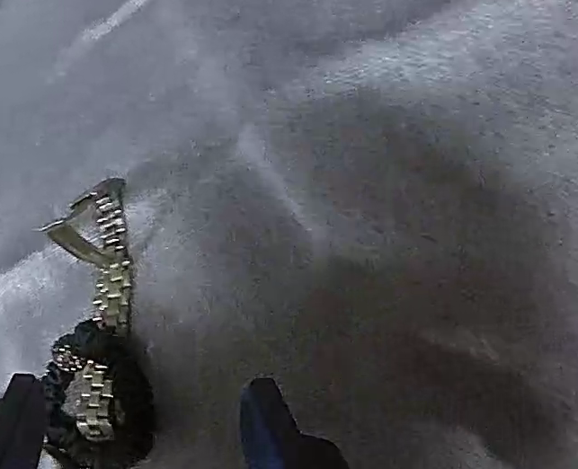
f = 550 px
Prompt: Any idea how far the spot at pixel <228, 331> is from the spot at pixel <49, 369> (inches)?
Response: 2.7 inches

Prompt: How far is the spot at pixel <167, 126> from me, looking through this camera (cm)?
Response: 20.1 centimetres

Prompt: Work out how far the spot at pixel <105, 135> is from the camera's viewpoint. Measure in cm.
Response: 22.4 centimetres

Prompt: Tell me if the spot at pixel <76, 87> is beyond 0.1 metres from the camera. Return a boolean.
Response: True

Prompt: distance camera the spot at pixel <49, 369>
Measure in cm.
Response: 17.5 centimetres

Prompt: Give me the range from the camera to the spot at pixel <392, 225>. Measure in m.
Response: 0.140 metres

